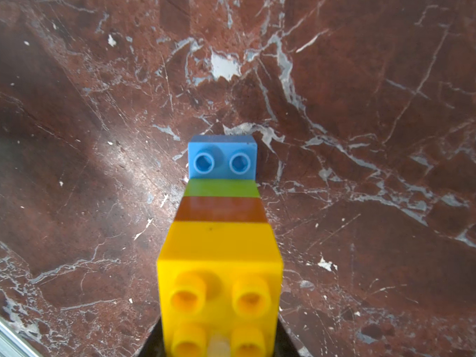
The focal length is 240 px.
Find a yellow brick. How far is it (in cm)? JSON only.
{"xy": [218, 263], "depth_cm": 6.2}
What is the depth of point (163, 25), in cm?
15.3
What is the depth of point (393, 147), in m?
0.15
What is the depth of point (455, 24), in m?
0.13
